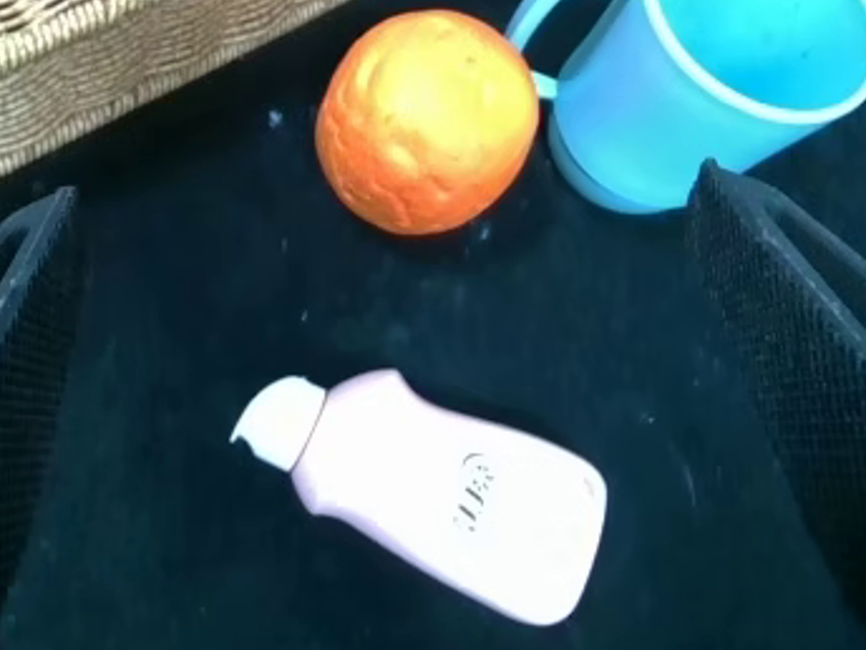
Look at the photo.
Q: How broad is the bottle at pixel (479, 500)?
A: 10 cm
B: 5 cm
C: 21 cm
D: 46 cm
A: B
Q: I'd like the real length of the bottle at pixel (479, 500), please.
A: 11 cm
B: 43 cm
C: 22 cm
A: A
Q: Could you work out the distance between the blue cup at pixel (736, 23) and the black cloth at pixel (534, 313)?
A: 4 cm
B: 13 cm
C: 7 cm
A: B
